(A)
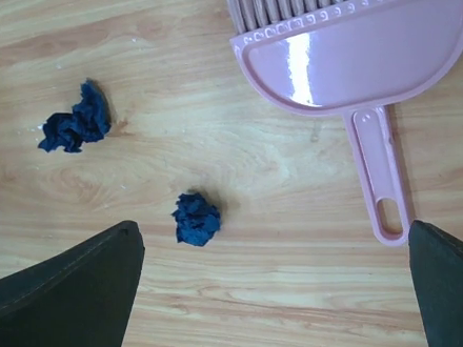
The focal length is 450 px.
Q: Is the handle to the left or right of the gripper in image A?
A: right
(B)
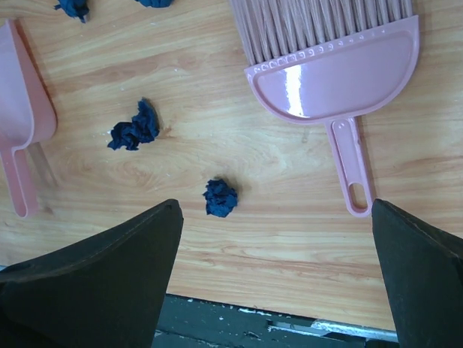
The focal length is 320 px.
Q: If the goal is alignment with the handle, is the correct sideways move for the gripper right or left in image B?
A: right
